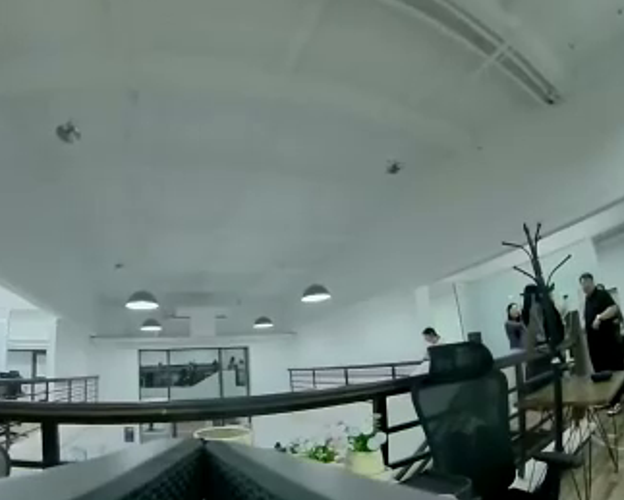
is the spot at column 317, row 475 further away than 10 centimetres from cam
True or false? false
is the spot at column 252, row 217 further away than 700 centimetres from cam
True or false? false
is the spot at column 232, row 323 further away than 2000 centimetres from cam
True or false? false
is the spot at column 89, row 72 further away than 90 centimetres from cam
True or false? true
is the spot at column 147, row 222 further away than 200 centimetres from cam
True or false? true
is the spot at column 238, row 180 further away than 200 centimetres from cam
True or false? true
